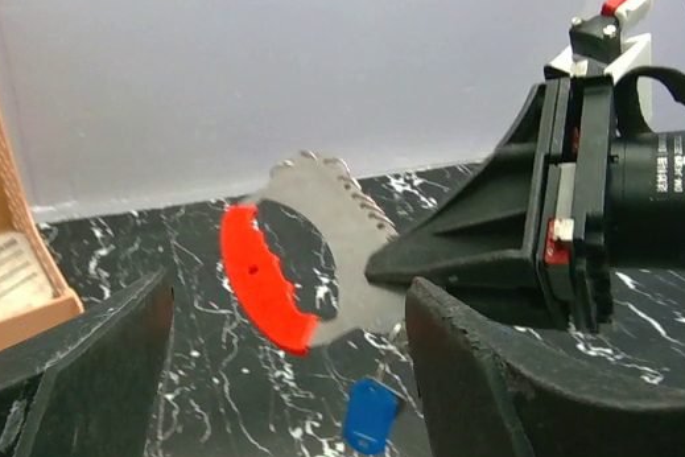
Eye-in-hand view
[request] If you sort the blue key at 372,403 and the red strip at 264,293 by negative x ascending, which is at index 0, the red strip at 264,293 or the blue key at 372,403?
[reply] The blue key
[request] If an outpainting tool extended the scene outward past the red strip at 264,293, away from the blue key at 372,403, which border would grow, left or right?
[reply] Left
